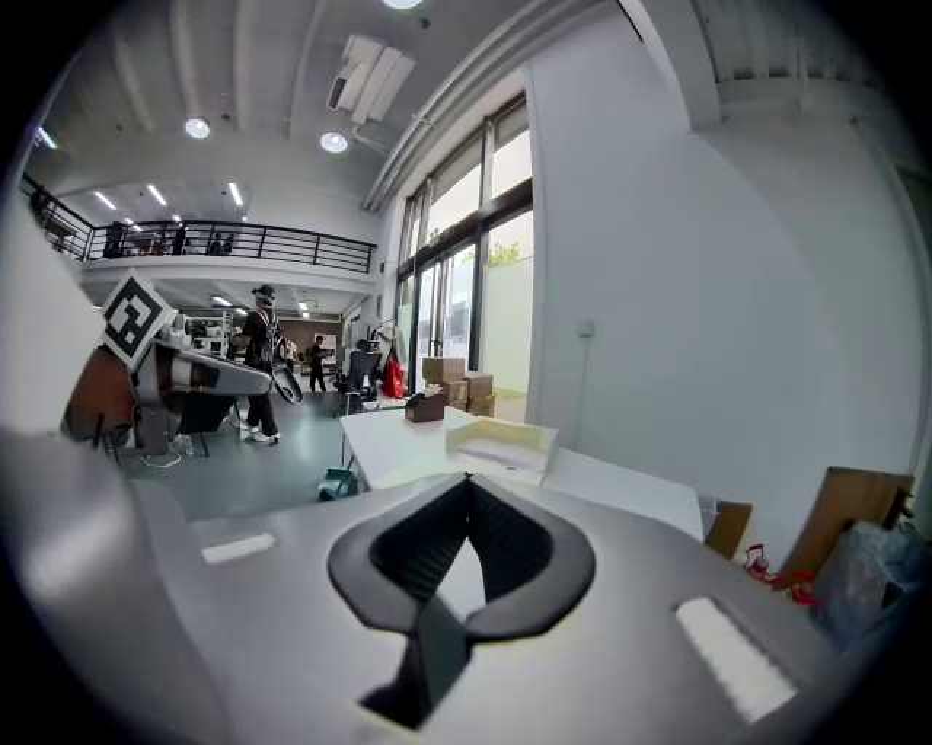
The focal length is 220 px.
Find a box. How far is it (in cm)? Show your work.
Position in the image: (434, 368)
Edge pixels: (423, 369), (465, 369)
Apparent span = 465 − 423 = 42 px
True span ≈ 32.5 cm
Depth = focal length × true span / apparent span = 220 × 32.5 / 42 = 170.2 cm
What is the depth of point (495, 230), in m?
2.215
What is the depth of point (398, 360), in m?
3.546
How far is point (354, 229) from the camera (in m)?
4.522
